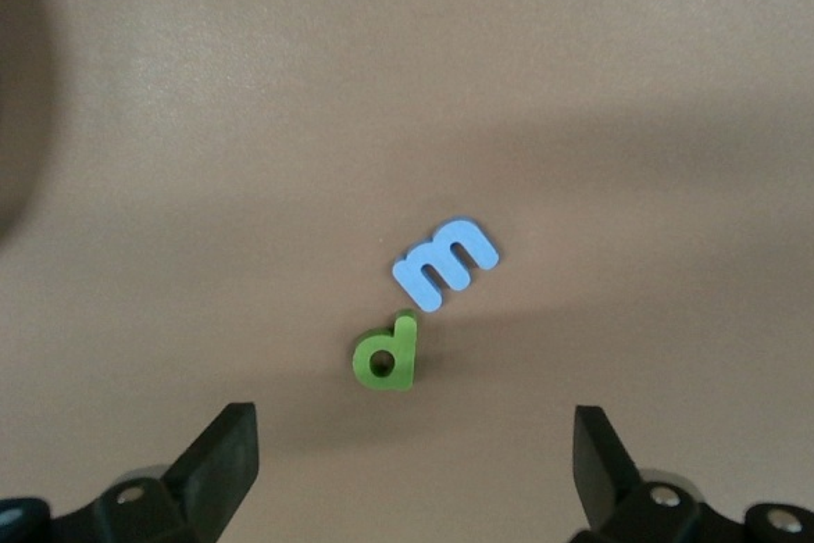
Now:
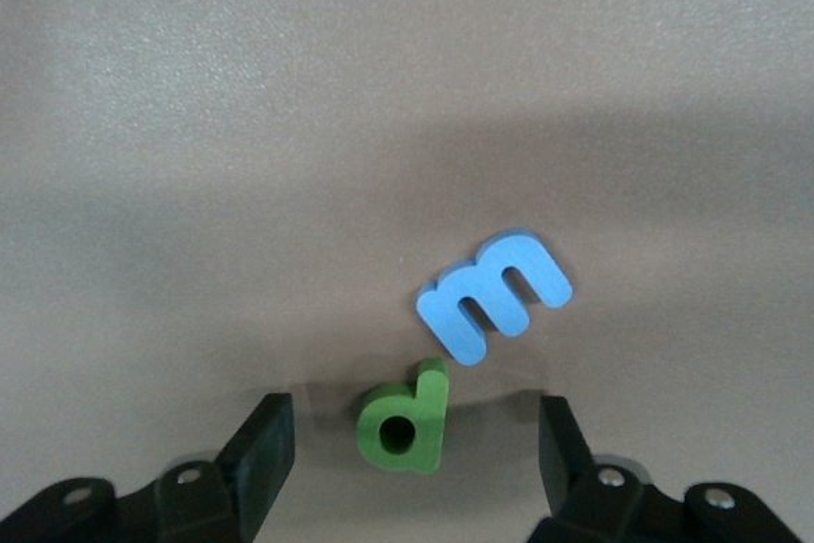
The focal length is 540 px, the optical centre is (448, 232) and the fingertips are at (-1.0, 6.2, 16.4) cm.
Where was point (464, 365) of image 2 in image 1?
[427, 312]
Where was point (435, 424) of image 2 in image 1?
[408, 354]
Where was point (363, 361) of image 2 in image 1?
[355, 313]
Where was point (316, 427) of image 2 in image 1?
[322, 361]
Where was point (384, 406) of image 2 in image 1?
[371, 343]
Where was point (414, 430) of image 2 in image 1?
[393, 359]
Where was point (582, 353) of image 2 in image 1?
[511, 302]
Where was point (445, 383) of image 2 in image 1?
[414, 325]
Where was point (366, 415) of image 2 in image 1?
[359, 351]
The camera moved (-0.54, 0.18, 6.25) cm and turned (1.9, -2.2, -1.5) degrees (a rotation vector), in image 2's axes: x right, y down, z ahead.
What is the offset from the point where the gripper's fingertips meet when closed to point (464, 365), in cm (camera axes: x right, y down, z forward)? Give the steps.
Match in image 1: (427, 312)
Lens distortion: small
Corrected for the turn = (427, 312) rotated by (-1.9, 2.2, 1.5) degrees = (445, 330)
Shift in y = 330 - 365 = -35 px
Pixels from centre = 330 - 232 = 98 px
Depth = (focal length × move down - pixels from centre × move ahead) / shift = (540 × 0.18 - 98 × 6.25) / (-35) = (97.2 - 612.5) / (-35) = -515.3 / (-35) = 14.7 cm
Right of the camera = (x - centre x) × depth / focal length = (464 - 448) × 14.7 / 540 = 0.4 cm
Down from the camera = (y - centre y) × depth / focal length = (365 - 232) × 14.7 / 540 = 3.6 cm
From the fingertips = (right, down, depth) - fingertips = (0.4, 3.6, 14.7) - (-1.0, 6.2, 16.4) = (1.4, -2.6, -1.7) cm
If I closed now, would that point be between the fingertips? no
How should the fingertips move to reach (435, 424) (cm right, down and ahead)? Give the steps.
Match in image 1: (408, 354)
Lens distortion: small
Corrected for the turn = (408, 354) rotated by (-1.9, 2.2, 1.5) degrees = (425, 372)
Shift in y = 372 - 424 = -52 px
Pixels from centre = 372 - 232 = 140 px
Depth = (focal length × move down - pixels from centre × move ahead) / shift = (540 × 0.18 - 140 × 6.25) / (-52) = (97.2 - 875) / (-52) = -777.8 / (-52) = 15.0 cm
Right of the camera = (x - centre x) × depth / focal length = (435 - 448) × 15.0 / 540 = -0.4 cm
Down from the camera = (y - centre y) × depth / focal length = (424 - 232) × 15.0 / 540 = 5.3 cm
From the fingertips = (right, down, depth) - fingertips = (-0.4, 5.3, 15.0) - (-1.0, 6.2, 16.4) = (0.6, -0.9, -1.4) cm
If I closed now, would that point be between the fingertips? yes
